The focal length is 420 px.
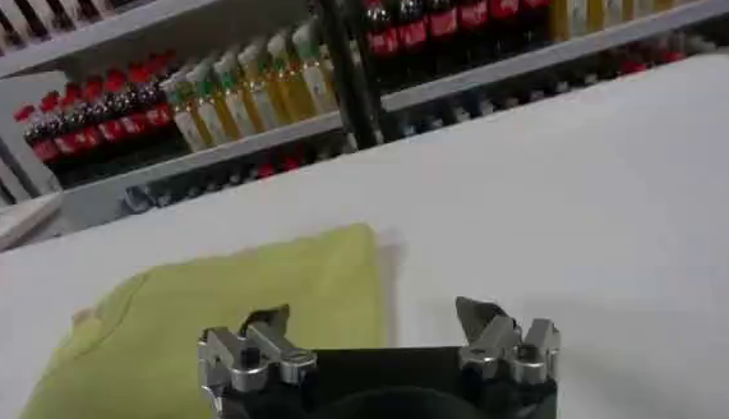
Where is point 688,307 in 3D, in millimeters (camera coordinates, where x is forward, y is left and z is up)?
(236, -184, -55)

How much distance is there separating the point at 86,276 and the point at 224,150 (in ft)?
2.151

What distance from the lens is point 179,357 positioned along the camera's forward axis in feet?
1.045

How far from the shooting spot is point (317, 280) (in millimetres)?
354

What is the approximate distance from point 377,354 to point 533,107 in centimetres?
48.7

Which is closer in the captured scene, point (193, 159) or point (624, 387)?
point (624, 387)

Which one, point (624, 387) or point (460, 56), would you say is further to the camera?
point (460, 56)

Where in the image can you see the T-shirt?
[206, 321]

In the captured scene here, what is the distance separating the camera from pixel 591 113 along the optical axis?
0.489 metres

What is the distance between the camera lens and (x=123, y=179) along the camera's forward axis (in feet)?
3.782

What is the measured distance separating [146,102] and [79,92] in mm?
197

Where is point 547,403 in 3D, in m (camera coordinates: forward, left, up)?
(0.125, -0.055, -0.058)

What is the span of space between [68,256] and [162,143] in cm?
64.0

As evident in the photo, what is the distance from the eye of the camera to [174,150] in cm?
115.3

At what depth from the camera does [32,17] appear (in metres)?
1.048

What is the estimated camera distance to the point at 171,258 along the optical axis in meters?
0.476

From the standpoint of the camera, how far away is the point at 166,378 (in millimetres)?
300

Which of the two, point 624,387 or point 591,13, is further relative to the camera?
point 591,13
